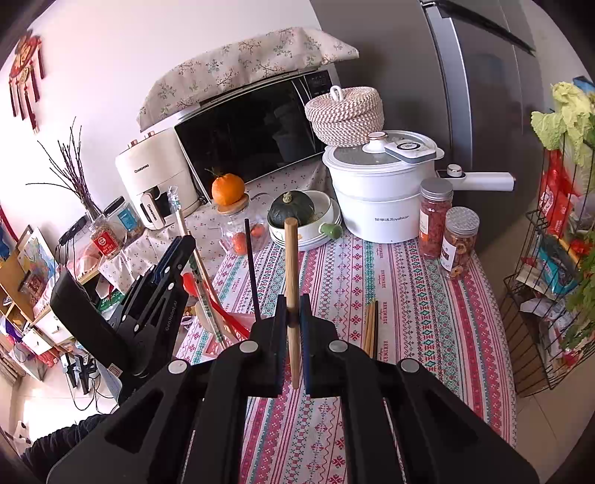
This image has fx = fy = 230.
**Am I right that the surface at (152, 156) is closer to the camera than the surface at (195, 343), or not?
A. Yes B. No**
B.

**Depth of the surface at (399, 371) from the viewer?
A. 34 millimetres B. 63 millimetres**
B.

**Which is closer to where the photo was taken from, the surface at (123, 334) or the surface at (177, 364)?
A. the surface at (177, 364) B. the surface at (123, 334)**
A.

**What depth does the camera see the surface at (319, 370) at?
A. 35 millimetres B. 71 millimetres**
B.

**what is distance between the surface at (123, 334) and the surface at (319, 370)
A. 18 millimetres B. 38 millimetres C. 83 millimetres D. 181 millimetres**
D.

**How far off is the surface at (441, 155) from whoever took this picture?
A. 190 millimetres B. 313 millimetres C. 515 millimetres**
B.

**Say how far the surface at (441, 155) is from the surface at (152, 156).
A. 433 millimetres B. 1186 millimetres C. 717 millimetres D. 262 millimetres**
C.

